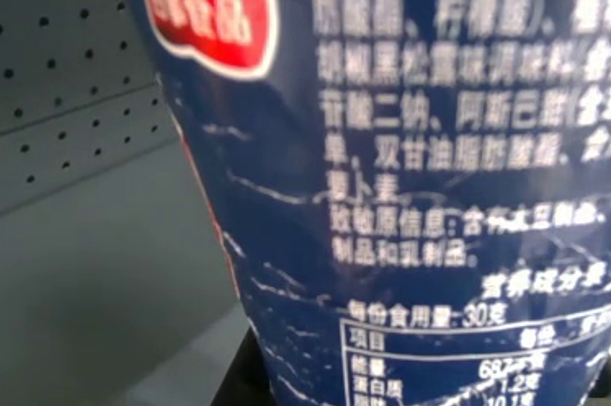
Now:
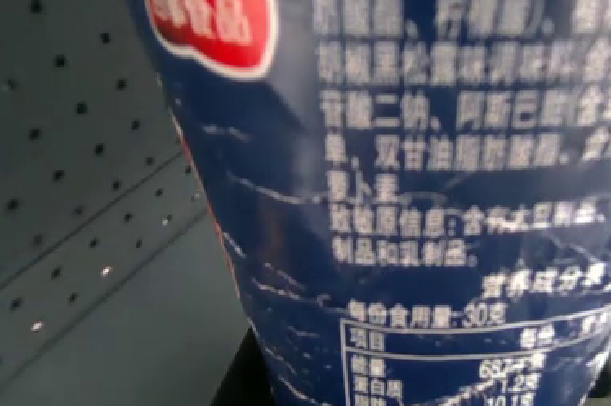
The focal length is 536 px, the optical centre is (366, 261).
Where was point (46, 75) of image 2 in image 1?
out of view
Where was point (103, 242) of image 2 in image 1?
[34, 150]
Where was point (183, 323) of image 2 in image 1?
[92, 238]
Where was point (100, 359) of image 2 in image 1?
[6, 251]
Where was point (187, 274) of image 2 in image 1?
[104, 201]
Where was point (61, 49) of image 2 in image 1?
out of view
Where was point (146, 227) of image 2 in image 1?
[76, 150]
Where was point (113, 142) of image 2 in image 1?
[64, 62]
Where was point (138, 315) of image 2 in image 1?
[50, 224]
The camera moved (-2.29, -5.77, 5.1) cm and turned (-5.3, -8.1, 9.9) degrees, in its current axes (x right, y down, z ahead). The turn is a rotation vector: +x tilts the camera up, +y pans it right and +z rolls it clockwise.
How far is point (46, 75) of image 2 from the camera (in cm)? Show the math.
Same point in image 1: out of view, so can't triangulate
Depth by eye ≈ 23.3 cm
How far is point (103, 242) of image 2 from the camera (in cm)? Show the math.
Same point in image 1: (34, 150)
Lens distortion: too large to triangulate
Depth by eye ≈ 30.4 cm
